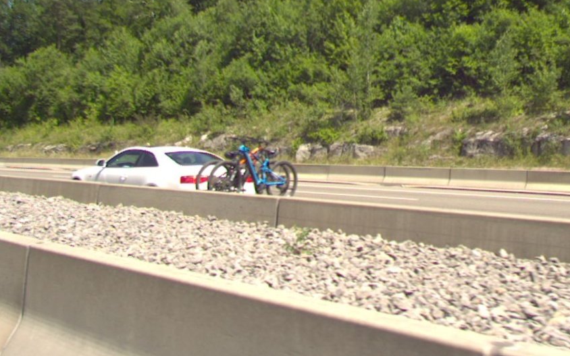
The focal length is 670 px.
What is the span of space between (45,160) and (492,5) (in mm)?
43960

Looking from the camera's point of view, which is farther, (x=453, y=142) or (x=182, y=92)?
(x=182, y=92)

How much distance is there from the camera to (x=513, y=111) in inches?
1328

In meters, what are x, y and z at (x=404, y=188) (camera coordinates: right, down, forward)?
(1.79, 0.15, 10.02)

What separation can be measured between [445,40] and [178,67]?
28.3 metres

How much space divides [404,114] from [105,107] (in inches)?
1386

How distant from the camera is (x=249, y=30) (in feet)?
180

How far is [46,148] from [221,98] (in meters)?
21.6

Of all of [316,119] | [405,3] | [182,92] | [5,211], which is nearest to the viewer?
[5,211]

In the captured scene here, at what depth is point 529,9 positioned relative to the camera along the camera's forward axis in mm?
38130

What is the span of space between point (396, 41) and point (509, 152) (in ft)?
48.2

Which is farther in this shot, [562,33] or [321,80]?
[321,80]

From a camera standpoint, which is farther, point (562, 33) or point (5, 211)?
point (562, 33)

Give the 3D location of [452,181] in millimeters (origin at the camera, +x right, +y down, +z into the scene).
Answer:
(6986, 157, 27535)

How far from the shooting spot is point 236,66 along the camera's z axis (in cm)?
5100

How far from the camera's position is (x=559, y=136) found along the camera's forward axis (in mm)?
29746

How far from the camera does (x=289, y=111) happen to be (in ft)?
154

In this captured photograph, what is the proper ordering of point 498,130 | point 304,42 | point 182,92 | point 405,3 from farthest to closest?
point 182,92, point 304,42, point 405,3, point 498,130

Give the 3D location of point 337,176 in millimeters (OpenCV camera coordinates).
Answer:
(786, -25, 10035)

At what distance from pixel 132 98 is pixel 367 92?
2844 cm

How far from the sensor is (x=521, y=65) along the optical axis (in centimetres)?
3538

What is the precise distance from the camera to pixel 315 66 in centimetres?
4892

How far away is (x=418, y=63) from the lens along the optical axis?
4164 cm
